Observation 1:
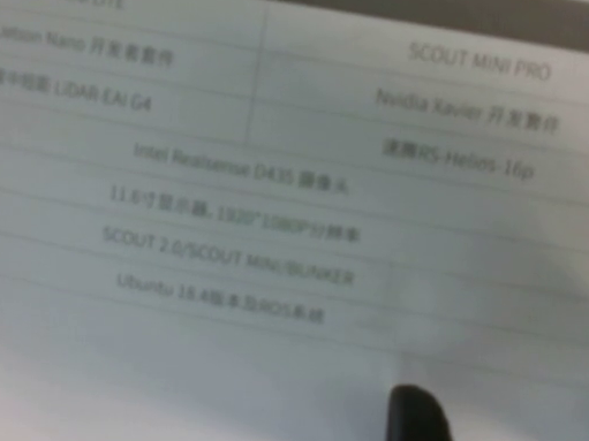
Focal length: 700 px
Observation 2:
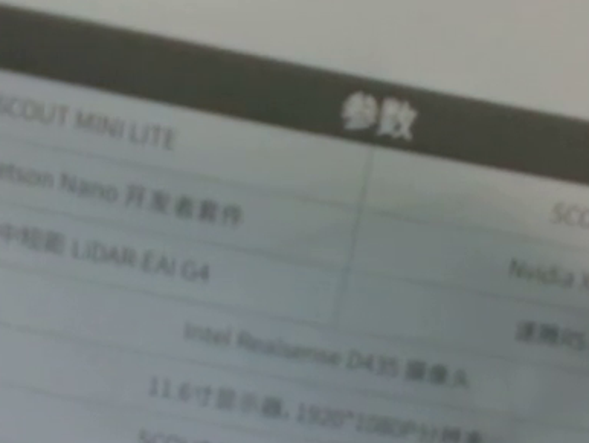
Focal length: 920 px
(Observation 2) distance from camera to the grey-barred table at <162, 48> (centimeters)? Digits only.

13.0

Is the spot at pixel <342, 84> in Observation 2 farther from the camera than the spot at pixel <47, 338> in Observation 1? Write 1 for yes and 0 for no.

0

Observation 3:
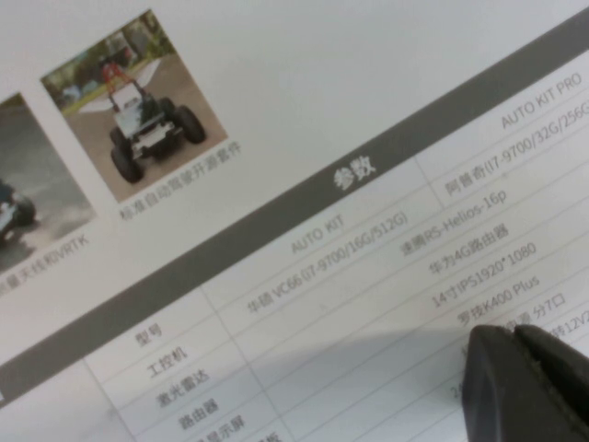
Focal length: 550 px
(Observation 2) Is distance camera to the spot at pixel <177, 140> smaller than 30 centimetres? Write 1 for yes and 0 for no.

1

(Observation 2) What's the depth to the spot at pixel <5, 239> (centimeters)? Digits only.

13.3

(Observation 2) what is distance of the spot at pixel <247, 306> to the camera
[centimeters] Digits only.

12.9

